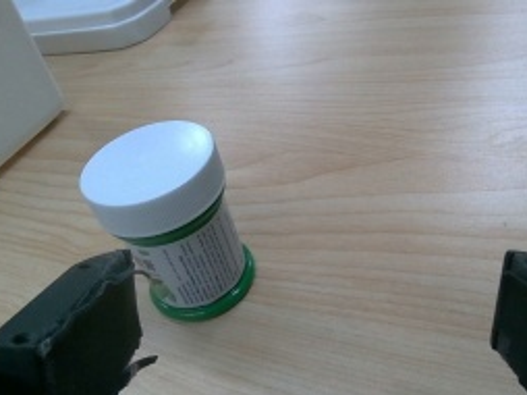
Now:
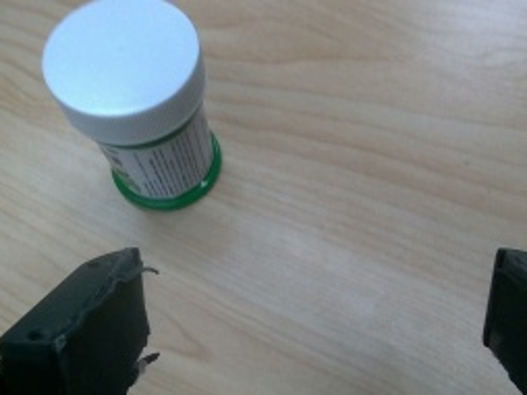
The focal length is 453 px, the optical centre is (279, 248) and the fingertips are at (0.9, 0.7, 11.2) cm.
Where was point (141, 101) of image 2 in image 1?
[164, 186]
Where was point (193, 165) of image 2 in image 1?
[224, 263]
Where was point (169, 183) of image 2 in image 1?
[202, 285]
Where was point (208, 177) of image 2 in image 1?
[242, 283]
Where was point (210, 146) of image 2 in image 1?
[241, 253]
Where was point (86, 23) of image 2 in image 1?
[119, 147]
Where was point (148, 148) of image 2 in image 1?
[175, 241]
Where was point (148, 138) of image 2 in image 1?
[173, 225]
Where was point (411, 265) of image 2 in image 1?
[475, 329]
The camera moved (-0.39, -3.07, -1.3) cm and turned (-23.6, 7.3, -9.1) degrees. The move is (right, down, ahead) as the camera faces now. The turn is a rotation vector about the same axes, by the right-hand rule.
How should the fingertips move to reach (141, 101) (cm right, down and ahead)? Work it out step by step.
Same point in image 1: (164, 186)
Lens distortion: small
Without the rotation = (164, 186) rotated by (23.6, -7.3, 9.1) degrees = (104, -65)
Parallax in y = -65 − 101 = -166 px
Pixels from centre = -65 − 248 = -313 px
Depth = (focal length × move down − pixels from centre × move ahead) ÷ parallax = (453 × (-3.07) − (-313) × (-1.3)) ÷ (-166) = (-1390.71 − 406.9) ÷ (-166) = -1797.61 ÷ (-166) = 10.8 cm
Right of the camera = (x − centre x) × depth ÷ focal length = (141 − 279) × 10.8 ÷ 453 = -3.3 cm
Down from the camera = (y − centre y) × depth ÷ focal length = (101 − 248) × 10.8 ÷ 453 = -3.5 cm
Offset = (right, down, depth) − fingertips = (-3.3, -3.5, 10.8) − (0.9, 0.7, 11.2) = (-4.2, -4.2, -0.4) cm
Between the fingers? no
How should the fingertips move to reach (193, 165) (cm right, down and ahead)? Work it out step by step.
Same point in image 1: (224, 263)
Lens distortion: small
Without the rotation = (224, 263) rotated by (23.6, -7.3, 9.1) degrees = (171, 51)
Parallax in y = 51 − 165 = -114 px
Pixels from centre = 51 − 248 = -197 px
Depth = (focal length × move down − pixels from centre × move ahead) ÷ parallax = (453 × (-3.07) − (-197) × (-1.3)) ÷ (-114) = (-1390.71 − 256.1) ÷ (-114) = -1646.81 ÷ (-114) = 14.4 cm
Right of the camera = (x − centre x) × depth ÷ focal length = (193 − 279) × 14.4 ÷ 453 = -2.7 cm
Down from the camera = (y − centre y) × depth ÷ focal length = (165 − 248) × 14.4 ÷ 453 = -2.6 cm
Offset = (right, down, depth) − fingertips = (-2.7, -2.6, 14.4) − (0.9, 0.7, 11.2) = (-3.6, -3.3, 3.2) cm
Between the fingers? no
